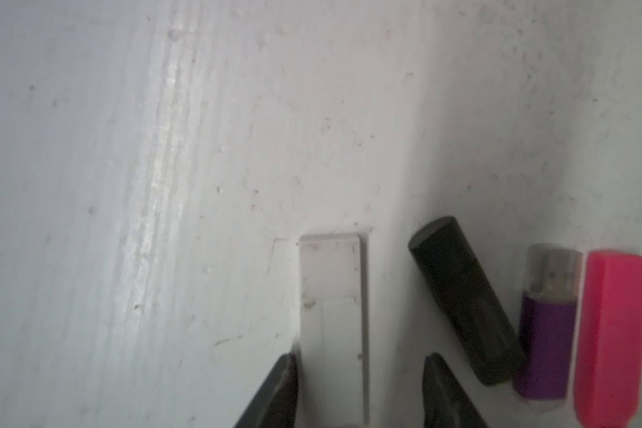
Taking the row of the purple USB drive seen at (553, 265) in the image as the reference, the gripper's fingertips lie below it.
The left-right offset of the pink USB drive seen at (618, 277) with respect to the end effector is 3.3 in to the right.
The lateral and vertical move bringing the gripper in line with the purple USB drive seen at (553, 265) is 2.4 in to the right and 0.8 in up.
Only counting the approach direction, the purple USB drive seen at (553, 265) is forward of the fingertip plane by 0.8 in.
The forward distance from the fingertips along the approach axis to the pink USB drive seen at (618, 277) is 0.8 in.
